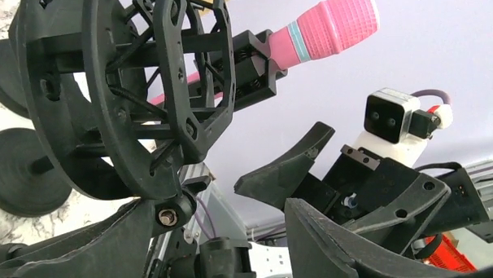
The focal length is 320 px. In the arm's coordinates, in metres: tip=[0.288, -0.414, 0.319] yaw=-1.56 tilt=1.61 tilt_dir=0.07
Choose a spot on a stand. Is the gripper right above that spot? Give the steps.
Stand: at (18, 178)
Going straight down, the gripper lands: left of the picture
Error right in the picture ~ 0.006 m
Error up in the picture ~ 0.147 m
Picture right, in the arm's axes = (cos(yaw), sin(yaw)) = (cos(-1.56), sin(-1.56)) = (0.011, -1.000)
Picture up, in the arm's axes = (-sin(yaw), cos(yaw)) = (1.000, 0.011)
Move = error right * picture right + error up * picture up = 0.006 * (0.011, -1.000) + 0.147 * (1.000, 0.011) = (0.147, -0.004) m
Target = tip + move = (0.288, -0.414) + (0.147, -0.004) = (0.435, -0.418) m
Distance to move = sqrt(0.147**2 + (-0.004)**2) = 0.147 m
Lined up (within 0.02 m)? 0.147 >= 0.02, so no
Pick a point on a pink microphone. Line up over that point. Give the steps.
Pink microphone: at (345, 19)
Going straight down, the gripper lands: left of the picture
Error right in the picture ~ 0.031 m
Error up in the picture ~ 0.169 m
Picture right, in the arm's axes = (cos(yaw), sin(yaw)) = (cos(-1.56), sin(-1.56)) = (0.011, -1.000)
Picture up, in the arm's axes = (-sin(yaw), cos(yaw)) = (1.000, 0.011)
Move = error right * picture right + error up * picture up = 0.031 * (0.011, -1.000) + 0.169 * (1.000, 0.011) = (0.169, -0.029) m
Target = tip + move = (0.288, -0.414) + (0.169, -0.029) = (0.457, -0.443) m
Distance to move = sqrt(0.169**2 + (-0.029)**2) = 0.171 m
Lined up before moving (within 0.02 m)? 0.171 >= 0.02, so no
